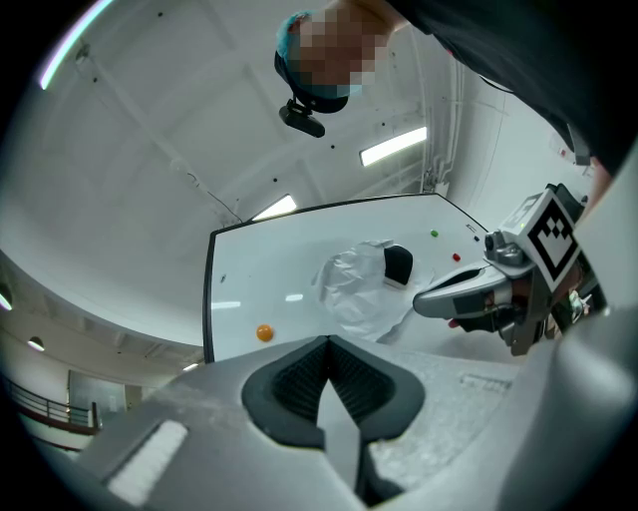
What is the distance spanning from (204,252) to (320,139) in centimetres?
281.5

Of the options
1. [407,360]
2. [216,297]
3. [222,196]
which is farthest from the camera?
[222,196]

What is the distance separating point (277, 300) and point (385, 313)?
0.725 feet

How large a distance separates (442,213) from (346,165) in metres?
2.36

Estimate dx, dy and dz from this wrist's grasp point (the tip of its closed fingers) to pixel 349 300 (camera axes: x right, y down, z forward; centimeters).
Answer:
(4.8, 3.6, 18.5)

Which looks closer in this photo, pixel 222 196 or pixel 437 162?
pixel 222 196

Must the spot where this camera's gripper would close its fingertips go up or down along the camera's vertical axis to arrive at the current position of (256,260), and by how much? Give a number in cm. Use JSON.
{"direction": "up", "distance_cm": 4.2}

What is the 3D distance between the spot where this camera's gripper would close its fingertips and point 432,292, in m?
0.13

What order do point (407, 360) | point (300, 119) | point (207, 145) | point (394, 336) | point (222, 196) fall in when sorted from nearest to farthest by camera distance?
point (407, 360)
point (300, 119)
point (394, 336)
point (207, 145)
point (222, 196)

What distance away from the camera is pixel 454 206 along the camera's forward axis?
0.69m

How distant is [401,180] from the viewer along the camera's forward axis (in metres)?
2.89

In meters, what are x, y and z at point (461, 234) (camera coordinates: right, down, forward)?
(0.591, -0.097, 0.500)

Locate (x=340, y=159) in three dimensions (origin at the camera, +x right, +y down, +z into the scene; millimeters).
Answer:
(327, -1710, 2353)

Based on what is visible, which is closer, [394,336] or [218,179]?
[394,336]

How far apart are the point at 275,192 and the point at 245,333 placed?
251.7cm

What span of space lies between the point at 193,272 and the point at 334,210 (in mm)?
3380

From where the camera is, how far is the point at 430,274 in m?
0.35

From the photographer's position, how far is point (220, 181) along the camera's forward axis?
185.4 cm

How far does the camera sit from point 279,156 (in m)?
1.98

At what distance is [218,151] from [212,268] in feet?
7.31

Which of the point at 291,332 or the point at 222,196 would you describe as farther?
the point at 222,196

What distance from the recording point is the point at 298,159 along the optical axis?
2.11m

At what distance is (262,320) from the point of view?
27.0cm

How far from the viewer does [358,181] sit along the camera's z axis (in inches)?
109.43

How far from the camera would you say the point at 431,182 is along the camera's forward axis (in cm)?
271.7

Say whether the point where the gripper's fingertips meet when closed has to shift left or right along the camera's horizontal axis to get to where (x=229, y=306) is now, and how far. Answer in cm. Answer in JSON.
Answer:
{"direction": "left", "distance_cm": 20.5}

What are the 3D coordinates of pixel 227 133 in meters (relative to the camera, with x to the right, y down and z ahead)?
(-1.251, -1.649, 1.473)
